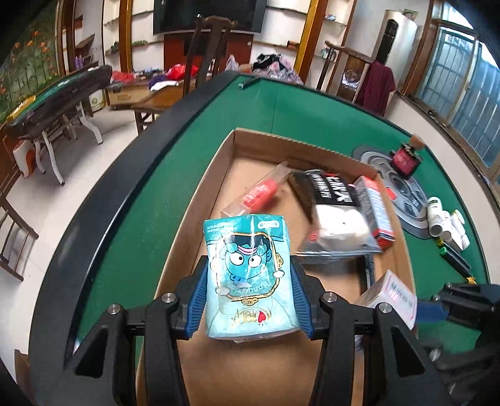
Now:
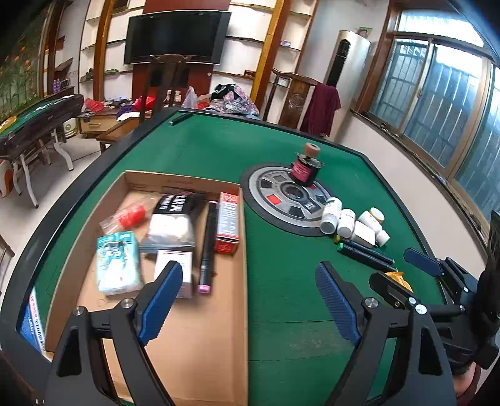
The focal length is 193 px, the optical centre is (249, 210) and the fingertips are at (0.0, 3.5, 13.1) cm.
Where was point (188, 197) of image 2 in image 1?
[340, 180]
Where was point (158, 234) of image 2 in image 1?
[333, 236]
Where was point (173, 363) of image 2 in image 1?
out of view
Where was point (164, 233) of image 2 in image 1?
[342, 235]
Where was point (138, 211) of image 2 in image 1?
[272, 191]
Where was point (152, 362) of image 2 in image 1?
out of view
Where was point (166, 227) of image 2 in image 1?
[344, 226]
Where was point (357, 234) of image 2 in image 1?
[452, 238]
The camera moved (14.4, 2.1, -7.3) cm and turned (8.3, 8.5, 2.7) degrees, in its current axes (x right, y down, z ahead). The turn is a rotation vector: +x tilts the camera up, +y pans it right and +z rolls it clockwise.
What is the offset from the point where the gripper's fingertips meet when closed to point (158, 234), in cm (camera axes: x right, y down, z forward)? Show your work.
In image 1: (333, 236)
Lens distortion: too large to triangulate
Depth ≈ 19.8 cm
Right of the camera ≈ -10.2 cm
Down from the camera ≈ 2.6 cm
From the fingertips = (right, down, depth) - fingertips = (-10.2, 2.6, 19.8) - (0.0, 3.5, 13.1) = (-10.2, -0.9, 6.7) cm
Between the fingers? no
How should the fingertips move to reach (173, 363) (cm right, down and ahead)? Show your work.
In image 1: out of view, so can't triangulate
Depth ≈ 13.4 cm
Right of the camera ≈ -7.5 cm
Down from the camera ≈ 15.2 cm
From the fingertips = (right, down, depth) - fingertips = (-7.5, 15.2, 13.4) - (0.0, 3.5, 13.1) = (-7.5, 11.7, 0.3) cm
Between the fingers? no
